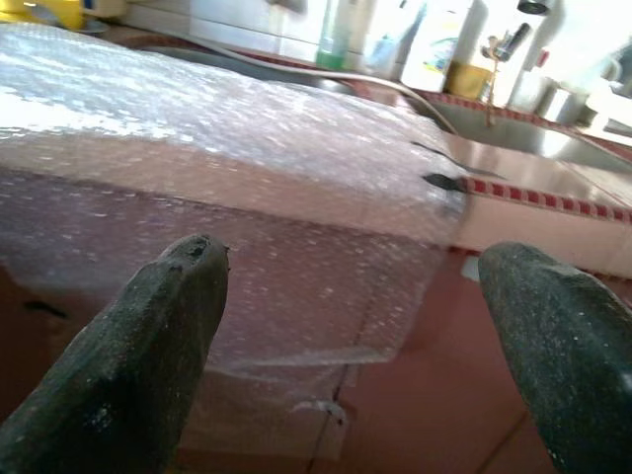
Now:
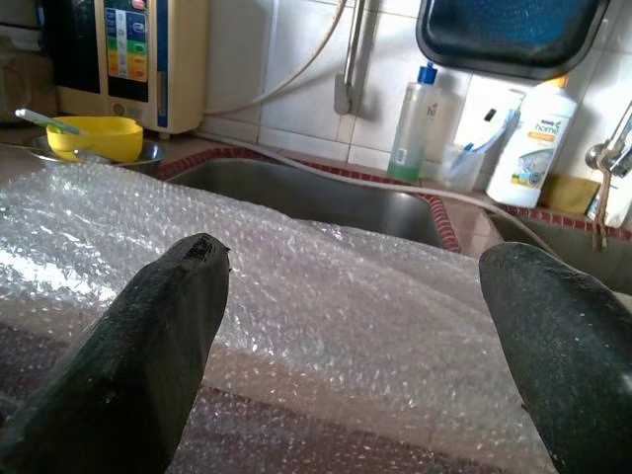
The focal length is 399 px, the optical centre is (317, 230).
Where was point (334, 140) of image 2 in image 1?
[264, 32]
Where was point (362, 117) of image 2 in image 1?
[290, 7]
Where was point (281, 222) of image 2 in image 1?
[235, 75]
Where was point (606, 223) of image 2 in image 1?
[494, 104]
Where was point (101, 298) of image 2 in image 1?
[96, 118]
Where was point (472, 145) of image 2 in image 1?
[389, 34]
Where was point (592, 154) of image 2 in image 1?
[487, 46]
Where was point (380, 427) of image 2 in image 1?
[328, 207]
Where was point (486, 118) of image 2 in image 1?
[401, 6]
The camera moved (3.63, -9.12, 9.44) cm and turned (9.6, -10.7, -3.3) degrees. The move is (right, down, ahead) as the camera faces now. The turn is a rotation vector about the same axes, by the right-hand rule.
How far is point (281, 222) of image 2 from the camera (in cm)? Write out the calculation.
Same point in image 1: (235, 75)
Lens distortion: small
Corrected for the turn = (235, 75) rotated by (-9.6, 10.7, 3.3) degrees = (319, 148)
Disparity in y = 148 - 222 = -74 px
Pixels from centre = 148 - 230 = -82 px
Depth = (focal length * move down - pixels from centre * move ahead) / disparity = (399 * (-9.12) - (-82) * 9.44) / (-74) = (-3638.88 - (-774.08)) / (-74) = -2864.8 / (-74) = 38.7 cm
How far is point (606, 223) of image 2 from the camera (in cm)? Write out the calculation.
Same point in image 1: (494, 104)
Lens distortion: small
Corrected for the turn = (494, 104) rotated by (-9.6, 10.7, 3.3) degrees = (589, 178)
Disparity in y = 178 - 223 = -45 px
Pixels from centre = 178 - 230 = -52 px
Depth = (focal length * move down - pixels from centre * move ahead) / disparity = (399 * (-9.12) - (-52) * 9.44) / (-45) = (-3638.88 - (-490.88)) / (-45) = -3148 / (-45) = 70.0 cm
